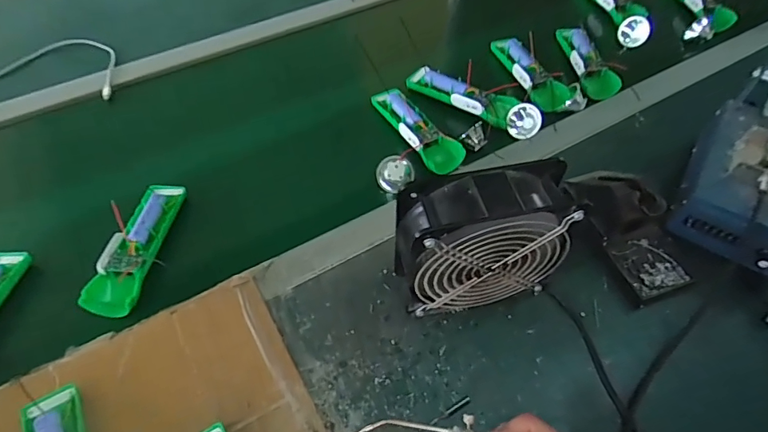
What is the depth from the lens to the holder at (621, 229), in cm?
49.3
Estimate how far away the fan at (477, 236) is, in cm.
42.6
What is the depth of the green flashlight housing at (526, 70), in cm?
65.5
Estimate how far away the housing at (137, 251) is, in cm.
50.7
